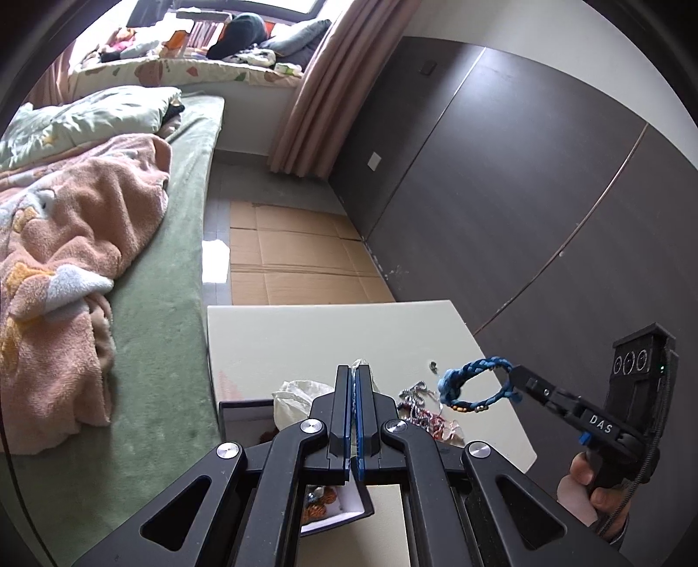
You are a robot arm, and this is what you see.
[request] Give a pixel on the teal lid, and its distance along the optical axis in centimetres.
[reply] I can't find the teal lid in this picture.
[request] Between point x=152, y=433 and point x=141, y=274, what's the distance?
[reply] 20.0 cm
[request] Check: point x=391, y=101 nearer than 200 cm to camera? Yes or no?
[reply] Yes
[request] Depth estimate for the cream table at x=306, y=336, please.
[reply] 32.7 cm
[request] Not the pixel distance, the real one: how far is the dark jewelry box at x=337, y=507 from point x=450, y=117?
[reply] 122.7 cm
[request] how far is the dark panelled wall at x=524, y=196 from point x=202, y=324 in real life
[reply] 87.7 cm
